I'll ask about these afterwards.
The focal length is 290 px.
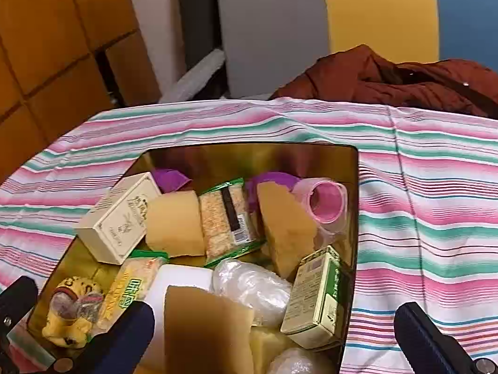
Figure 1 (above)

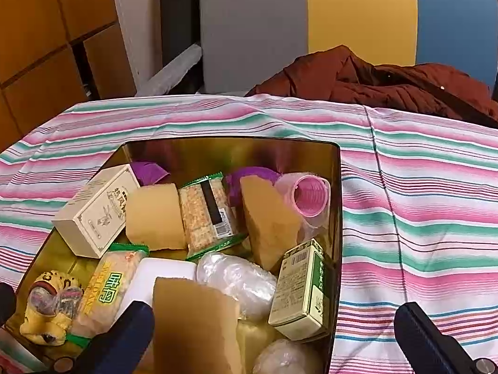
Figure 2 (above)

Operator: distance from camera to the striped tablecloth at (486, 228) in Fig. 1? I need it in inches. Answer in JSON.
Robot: {"value_in": 9.5}
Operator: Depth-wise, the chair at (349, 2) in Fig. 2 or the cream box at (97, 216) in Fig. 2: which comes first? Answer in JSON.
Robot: {"value": "cream box"}
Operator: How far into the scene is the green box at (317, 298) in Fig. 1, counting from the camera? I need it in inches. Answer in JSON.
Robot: {"value_in": 6.9}
